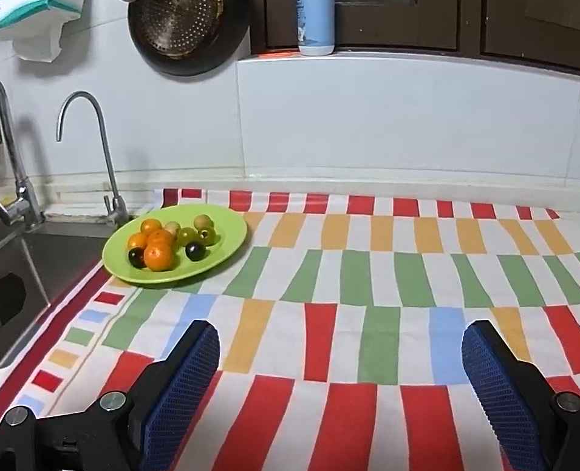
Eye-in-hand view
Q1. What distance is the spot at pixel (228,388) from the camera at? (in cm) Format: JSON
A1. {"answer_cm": 31.6}

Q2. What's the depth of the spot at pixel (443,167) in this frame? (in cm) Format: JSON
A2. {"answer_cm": 58.6}

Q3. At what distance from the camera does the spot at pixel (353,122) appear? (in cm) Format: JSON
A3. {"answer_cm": 57.8}

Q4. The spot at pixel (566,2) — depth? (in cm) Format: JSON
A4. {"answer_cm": 44.2}

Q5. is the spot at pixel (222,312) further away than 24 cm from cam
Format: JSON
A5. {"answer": true}

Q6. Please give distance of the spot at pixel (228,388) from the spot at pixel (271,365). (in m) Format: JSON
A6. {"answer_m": 0.047}

